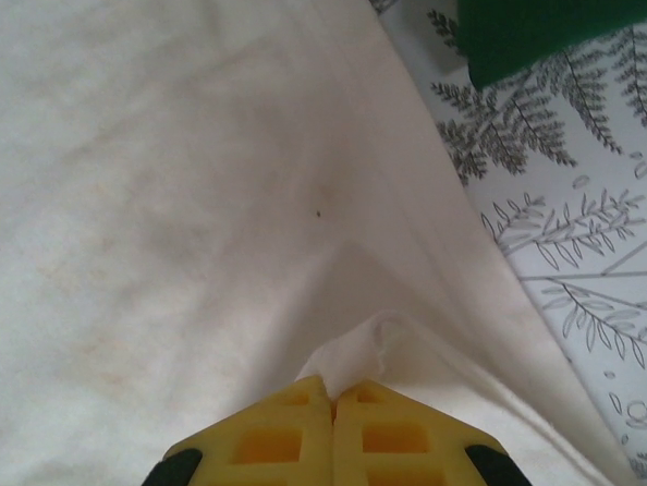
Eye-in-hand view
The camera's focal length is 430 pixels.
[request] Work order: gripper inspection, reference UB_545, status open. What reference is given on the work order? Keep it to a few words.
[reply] UB_545
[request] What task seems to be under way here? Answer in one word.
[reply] Folding
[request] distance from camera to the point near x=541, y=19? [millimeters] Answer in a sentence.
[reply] Relative to the camera, the point near x=541, y=19 sits at a depth of 98 mm.
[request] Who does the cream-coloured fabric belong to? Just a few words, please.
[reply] Can't tell from the photo.
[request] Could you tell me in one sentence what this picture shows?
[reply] A yellow gripper is holding a fold of cream-coloured fabric that lies on a white surface printed with black leafy branches, with something green at the top right.
